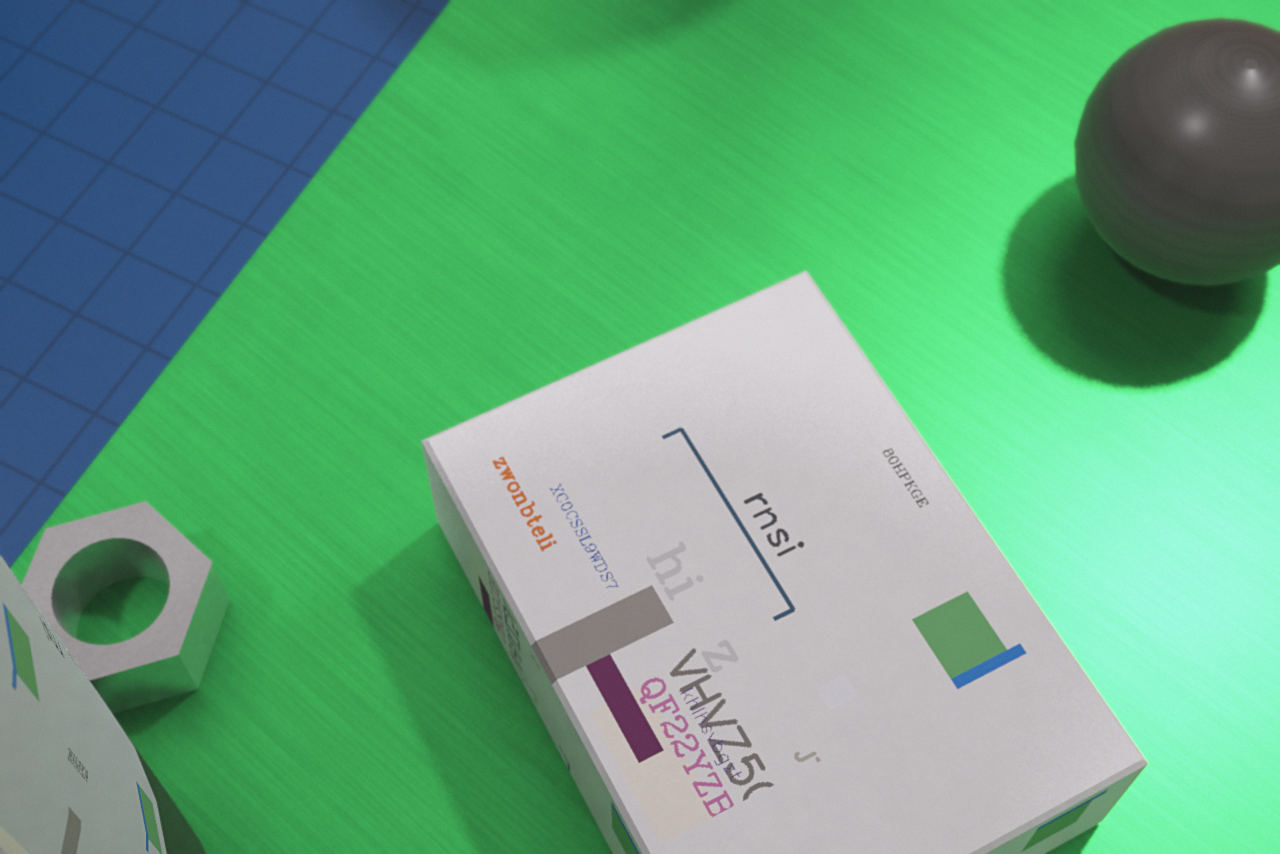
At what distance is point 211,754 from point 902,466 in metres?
0.11

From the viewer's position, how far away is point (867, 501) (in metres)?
0.25

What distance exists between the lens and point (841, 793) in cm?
22.6

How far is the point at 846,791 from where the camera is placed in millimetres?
226

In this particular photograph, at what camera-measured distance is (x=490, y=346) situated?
291 millimetres

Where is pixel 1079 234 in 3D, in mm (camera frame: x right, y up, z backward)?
(76, 33, -304)

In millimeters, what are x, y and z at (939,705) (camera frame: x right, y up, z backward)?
(40, -37, -232)

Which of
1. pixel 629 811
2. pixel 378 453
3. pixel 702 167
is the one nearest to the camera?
pixel 629 811

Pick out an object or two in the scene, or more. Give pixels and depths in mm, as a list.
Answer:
- box (770, 605): 239 mm

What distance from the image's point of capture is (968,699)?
0.764ft

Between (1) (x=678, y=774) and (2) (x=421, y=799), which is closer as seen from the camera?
(1) (x=678, y=774)

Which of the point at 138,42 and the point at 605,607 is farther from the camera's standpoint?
the point at 138,42

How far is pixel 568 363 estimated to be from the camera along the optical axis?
11.40 inches

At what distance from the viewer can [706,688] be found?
233 mm

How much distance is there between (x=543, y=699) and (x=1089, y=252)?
0.413ft

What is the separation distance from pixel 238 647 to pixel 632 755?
0.07 metres

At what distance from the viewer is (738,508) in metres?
0.25

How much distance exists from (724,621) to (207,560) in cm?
7.7
